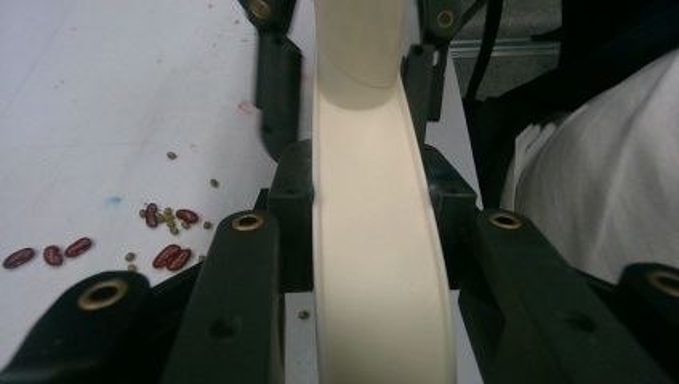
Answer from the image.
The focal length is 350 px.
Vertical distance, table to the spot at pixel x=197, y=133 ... 0 centimetres
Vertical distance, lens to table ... 18 centimetres
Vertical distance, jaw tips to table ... 9 centimetres
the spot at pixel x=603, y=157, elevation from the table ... 2 centimetres
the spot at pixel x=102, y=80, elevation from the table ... 0 centimetres
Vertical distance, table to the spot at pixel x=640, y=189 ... 3 centimetres
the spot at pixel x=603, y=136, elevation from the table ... 2 centimetres
